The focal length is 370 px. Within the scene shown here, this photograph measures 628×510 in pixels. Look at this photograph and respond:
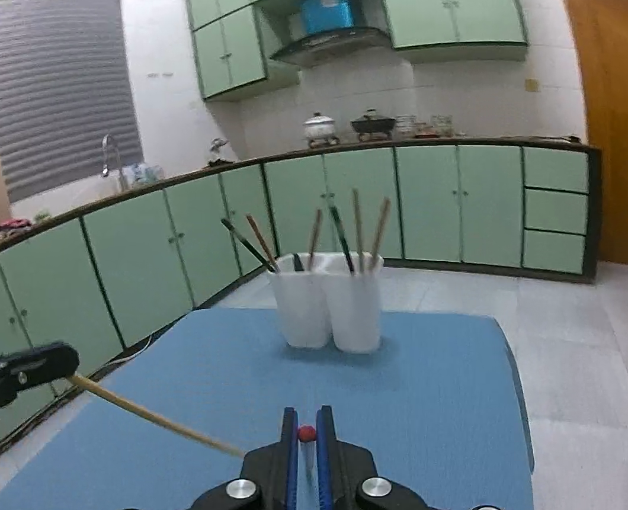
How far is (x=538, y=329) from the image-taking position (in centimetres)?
135.4

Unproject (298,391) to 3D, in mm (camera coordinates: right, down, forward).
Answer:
(-19, 167, 427)

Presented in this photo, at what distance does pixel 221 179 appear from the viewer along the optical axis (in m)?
2.191

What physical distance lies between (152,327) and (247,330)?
1351 mm

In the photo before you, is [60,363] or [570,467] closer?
[60,363]

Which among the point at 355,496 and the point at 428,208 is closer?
the point at 355,496

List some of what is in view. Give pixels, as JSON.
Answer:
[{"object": "plain wooden chopstick", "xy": [163, 423]}]

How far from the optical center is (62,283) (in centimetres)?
131.1

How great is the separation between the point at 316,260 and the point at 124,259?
139.9 cm

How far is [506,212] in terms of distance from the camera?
6.028 ft

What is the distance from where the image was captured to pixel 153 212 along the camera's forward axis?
1740mm

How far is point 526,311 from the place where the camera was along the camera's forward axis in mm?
1513

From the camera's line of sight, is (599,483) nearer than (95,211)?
Yes

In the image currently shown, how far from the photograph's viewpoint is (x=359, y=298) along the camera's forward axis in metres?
0.465

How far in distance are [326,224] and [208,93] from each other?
1.467 meters

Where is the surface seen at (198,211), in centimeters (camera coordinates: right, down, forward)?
(-65.5, -26.4, 202.0)

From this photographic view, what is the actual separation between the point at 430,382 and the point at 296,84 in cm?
284.5

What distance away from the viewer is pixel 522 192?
5.758 ft
